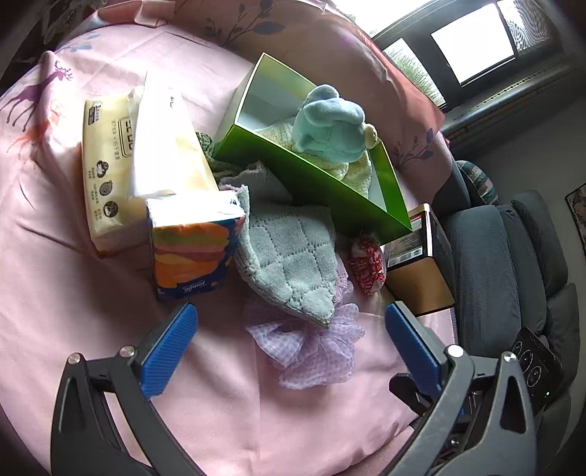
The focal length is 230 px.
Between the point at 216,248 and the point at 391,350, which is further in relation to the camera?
the point at 391,350

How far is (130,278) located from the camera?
121 mm

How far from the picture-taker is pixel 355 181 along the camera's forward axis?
1.168 feet

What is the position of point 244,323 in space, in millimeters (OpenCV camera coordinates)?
(-36, 61, 153)

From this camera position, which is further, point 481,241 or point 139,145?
point 481,241

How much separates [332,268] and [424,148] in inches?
24.36

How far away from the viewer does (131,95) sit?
105 millimetres

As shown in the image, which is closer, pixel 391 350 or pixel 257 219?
pixel 257 219

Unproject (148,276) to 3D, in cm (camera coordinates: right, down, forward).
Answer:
(-10.0, 2.5, 12.9)

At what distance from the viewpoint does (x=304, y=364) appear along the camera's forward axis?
0.516ft

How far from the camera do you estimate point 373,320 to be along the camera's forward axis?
267mm

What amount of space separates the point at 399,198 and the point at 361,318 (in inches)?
7.45

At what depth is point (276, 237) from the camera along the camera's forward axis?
0.562 ft

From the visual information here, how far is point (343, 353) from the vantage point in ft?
0.536

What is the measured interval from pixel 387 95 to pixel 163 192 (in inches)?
23.86

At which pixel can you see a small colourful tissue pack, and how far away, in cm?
(194,253), 11.1 cm

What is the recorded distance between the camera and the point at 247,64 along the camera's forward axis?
318 mm

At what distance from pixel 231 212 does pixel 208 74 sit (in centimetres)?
27.7

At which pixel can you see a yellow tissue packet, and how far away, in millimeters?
[110,176], 89 millimeters
